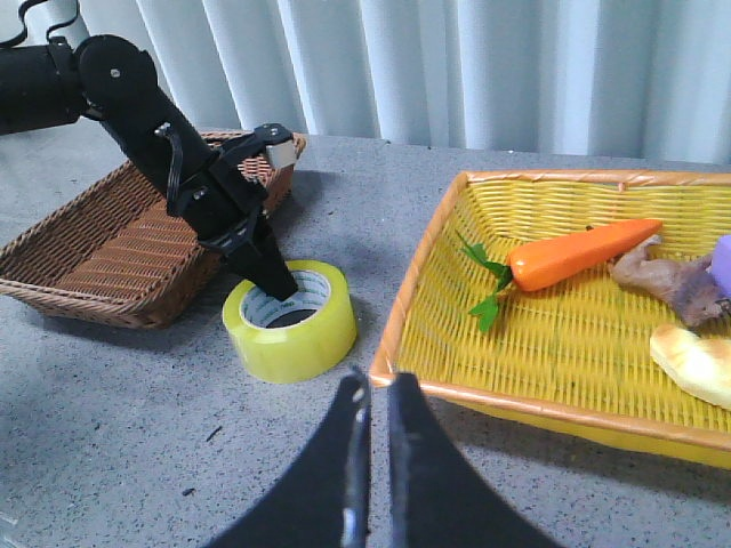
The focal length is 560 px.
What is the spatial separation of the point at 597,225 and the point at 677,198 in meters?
0.068

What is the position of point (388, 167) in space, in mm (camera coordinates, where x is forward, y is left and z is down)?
(750, -25, -127)

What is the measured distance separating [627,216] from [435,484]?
1.630ft

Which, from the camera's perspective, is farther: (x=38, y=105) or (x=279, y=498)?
(x=38, y=105)

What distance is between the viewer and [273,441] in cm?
42.5

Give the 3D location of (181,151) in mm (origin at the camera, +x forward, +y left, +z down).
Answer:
(426, 143, -84)

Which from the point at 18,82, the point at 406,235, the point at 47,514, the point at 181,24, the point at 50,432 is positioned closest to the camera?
the point at 18,82

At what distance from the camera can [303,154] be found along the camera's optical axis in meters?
0.825

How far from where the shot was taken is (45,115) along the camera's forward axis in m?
0.387

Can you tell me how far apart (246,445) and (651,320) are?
33.0cm

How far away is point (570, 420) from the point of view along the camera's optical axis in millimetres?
317

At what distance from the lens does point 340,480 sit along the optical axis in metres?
0.076

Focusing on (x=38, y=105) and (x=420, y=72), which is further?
(x=420, y=72)

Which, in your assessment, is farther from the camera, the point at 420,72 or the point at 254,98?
the point at 254,98

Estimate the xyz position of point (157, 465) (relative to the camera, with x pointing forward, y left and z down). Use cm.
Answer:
(42.4, 16.0, 15.3)

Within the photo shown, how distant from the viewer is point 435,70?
0.755 metres

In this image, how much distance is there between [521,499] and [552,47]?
52.8 cm

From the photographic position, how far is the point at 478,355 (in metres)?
0.443

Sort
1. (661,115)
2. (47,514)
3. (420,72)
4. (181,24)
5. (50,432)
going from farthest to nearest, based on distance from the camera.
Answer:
(181,24) > (420,72) > (661,115) > (50,432) > (47,514)

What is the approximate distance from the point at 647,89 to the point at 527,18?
0.163m

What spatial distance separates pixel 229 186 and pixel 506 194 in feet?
0.882

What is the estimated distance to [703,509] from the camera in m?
0.333

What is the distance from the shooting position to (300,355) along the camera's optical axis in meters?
0.457
